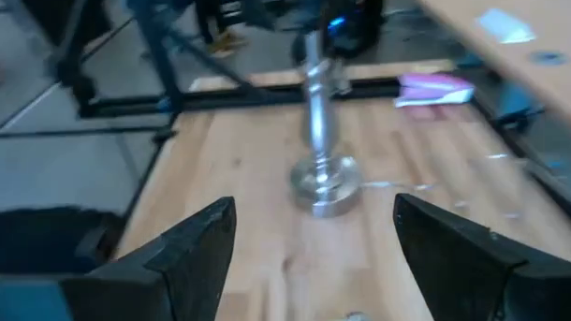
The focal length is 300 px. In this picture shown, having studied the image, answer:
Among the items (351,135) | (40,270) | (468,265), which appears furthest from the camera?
(351,135)

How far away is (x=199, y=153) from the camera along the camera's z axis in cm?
67.8

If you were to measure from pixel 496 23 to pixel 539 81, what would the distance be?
31.6 centimetres

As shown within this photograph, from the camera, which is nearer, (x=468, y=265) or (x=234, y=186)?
(x=468, y=265)

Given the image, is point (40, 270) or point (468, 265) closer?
point (468, 265)

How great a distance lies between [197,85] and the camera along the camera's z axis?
0.88 m

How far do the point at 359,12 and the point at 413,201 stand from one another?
2.87 meters

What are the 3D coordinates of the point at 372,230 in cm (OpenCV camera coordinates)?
(14.3, 11.6, 49.5)

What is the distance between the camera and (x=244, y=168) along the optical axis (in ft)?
2.07

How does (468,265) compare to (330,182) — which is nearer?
(468,265)

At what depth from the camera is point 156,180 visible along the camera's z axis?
24.88 inches

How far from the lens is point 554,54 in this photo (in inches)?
28.41

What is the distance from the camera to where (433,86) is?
0.70 m

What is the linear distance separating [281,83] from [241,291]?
0.58 m

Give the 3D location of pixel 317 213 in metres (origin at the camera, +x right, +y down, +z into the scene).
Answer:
(0.056, 0.092, 0.522)

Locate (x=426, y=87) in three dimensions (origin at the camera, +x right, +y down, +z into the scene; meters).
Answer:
(0.329, -0.170, 0.700)

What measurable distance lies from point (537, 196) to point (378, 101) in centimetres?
38.3

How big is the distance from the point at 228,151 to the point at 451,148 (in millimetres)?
472

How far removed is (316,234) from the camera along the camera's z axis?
0.50 metres

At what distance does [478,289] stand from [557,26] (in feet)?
3.65

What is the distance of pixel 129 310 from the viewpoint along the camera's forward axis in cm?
4.4

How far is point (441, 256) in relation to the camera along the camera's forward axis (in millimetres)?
80

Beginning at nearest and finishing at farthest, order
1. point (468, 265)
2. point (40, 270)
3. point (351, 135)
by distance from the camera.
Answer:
point (468, 265), point (40, 270), point (351, 135)
